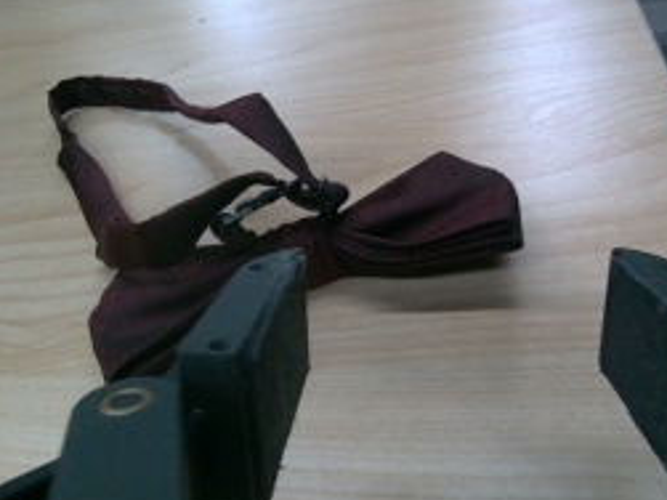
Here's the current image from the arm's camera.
I need the actual distance from the spot at (532,179) to the spot at (152,296), not the on-screen one. I need it in cm.
Around 12.3cm.
Estimate the distance between the camera and the spot at (532,179). I need it in cm.
That's 17.9cm.
Please estimate how far the spot at (596,86) lies from the spot at (466,176). I need it in cm.
Estimated: 7.6cm.
What is the depth value of the spot at (118,136) (cm)?
I'd estimate 26.4cm.
For this photo, is the spot at (596,86) or the spot at (567,174) closer to the camera?
Going with the spot at (567,174).
Estimate the real-world distance between the spot at (567,174) and the spot at (469,198). I need it in cm.
Around 3.7cm.
Camera distance of the spot at (466,176) (cm)?
17.2cm from the camera.
